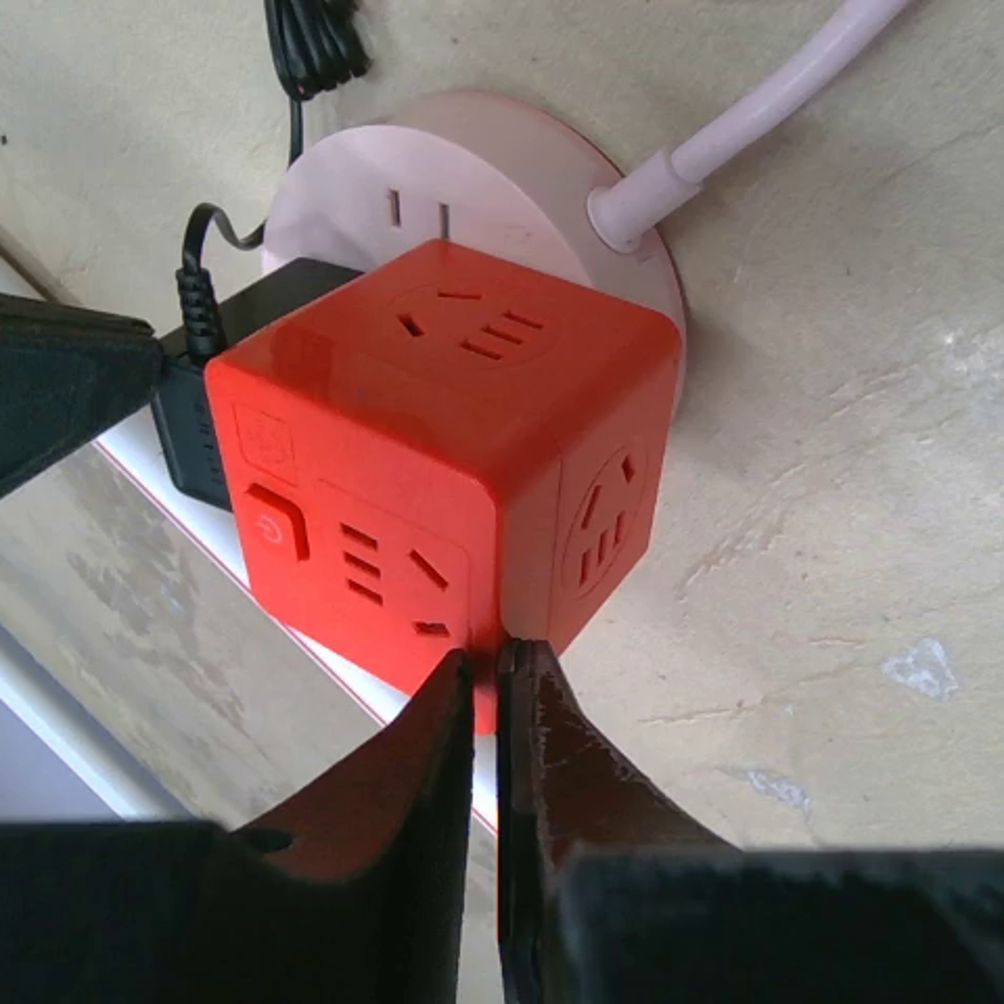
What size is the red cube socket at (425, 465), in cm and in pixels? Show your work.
Real span: about 7.9 cm
Opposite edges: (237, 518), (672, 396)
Span in the image = sqrt((672 - 237)^2 + (518 - 396)^2) = 452 px
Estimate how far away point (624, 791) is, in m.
0.088
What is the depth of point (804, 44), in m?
0.154
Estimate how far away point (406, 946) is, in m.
0.058
